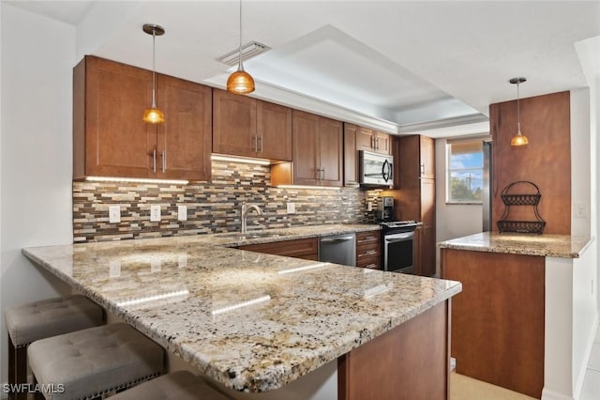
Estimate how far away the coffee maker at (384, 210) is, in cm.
512.5
